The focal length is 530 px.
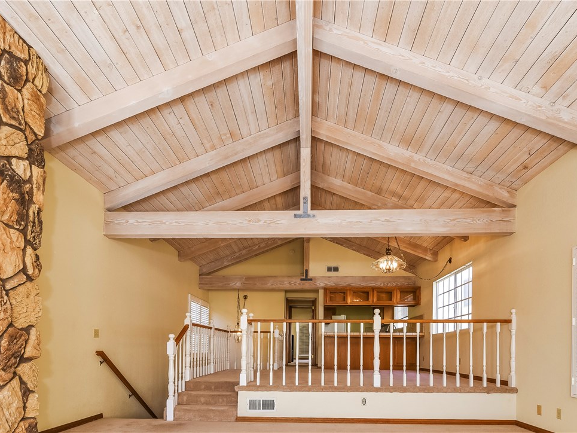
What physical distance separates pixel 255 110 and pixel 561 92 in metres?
3.16

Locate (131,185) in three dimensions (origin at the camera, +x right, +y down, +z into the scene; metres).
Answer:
(-1.97, -0.39, 6.65)

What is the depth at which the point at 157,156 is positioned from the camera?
20.6ft

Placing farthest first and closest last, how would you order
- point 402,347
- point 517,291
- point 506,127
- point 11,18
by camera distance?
point 402,347
point 517,291
point 506,127
point 11,18

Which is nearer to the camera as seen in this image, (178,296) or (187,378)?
(187,378)

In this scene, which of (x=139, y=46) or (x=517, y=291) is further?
(x=517, y=291)

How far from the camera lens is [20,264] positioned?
156 inches

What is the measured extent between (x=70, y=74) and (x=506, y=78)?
3.70m

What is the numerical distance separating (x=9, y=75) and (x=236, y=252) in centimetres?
819

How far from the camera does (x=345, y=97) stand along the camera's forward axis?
19.0ft

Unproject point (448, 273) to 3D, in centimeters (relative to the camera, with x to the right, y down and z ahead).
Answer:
(282, 100, 930)

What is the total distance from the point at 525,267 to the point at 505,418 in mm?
1781

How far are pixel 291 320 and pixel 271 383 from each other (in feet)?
2.58

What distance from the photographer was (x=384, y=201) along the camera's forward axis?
8187mm

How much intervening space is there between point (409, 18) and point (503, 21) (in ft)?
2.40

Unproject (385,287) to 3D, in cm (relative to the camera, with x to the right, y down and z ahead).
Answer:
(217, 159, 1180)

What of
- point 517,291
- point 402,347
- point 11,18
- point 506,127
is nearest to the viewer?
point 11,18

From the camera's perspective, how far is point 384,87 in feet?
17.7

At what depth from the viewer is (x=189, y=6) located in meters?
4.27

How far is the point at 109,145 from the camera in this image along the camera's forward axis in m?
5.70

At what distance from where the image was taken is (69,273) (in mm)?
5900

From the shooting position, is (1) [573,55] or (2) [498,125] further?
(2) [498,125]

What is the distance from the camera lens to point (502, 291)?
6.71m
